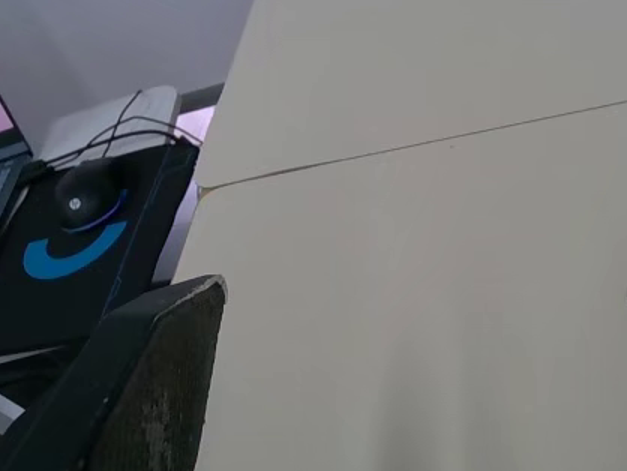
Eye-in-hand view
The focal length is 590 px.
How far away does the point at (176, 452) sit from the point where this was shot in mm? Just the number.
78

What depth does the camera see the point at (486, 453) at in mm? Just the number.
170

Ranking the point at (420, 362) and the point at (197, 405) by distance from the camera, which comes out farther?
point at (420, 362)

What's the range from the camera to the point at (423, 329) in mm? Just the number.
210

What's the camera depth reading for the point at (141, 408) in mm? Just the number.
69

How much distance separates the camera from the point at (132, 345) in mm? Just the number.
70

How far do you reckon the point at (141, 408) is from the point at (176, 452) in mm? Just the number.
12

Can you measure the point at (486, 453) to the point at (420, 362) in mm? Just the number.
40

